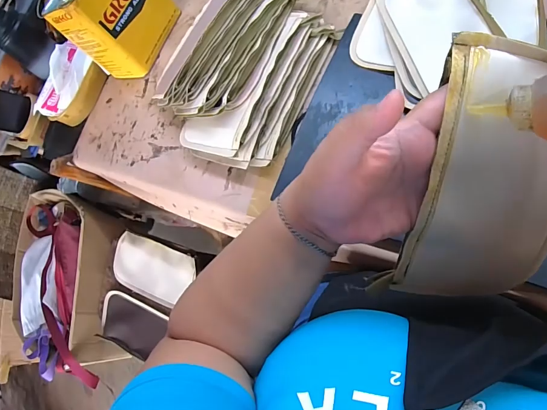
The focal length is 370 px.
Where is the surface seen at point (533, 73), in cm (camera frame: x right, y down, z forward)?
(15.1, -8.6, 17.7)

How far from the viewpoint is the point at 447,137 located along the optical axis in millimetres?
209

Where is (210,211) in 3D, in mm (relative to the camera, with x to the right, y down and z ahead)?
(-89, 8, 521)

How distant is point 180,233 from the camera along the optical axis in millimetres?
1421

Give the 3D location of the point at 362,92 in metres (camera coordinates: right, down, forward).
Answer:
(0.106, -0.143, 0.447)

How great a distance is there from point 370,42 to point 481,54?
0.969 ft

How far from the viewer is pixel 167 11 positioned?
61.8 cm

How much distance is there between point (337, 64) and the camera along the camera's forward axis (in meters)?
0.47

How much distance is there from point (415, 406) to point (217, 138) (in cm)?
39.7

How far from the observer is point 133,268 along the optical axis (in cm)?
75.7

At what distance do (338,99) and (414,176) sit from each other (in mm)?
257

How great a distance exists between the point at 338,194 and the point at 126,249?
668mm

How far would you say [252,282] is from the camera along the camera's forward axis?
28.1 cm

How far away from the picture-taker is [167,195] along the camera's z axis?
0.57m

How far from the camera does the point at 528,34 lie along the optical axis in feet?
1.17

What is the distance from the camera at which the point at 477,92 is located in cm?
19.0
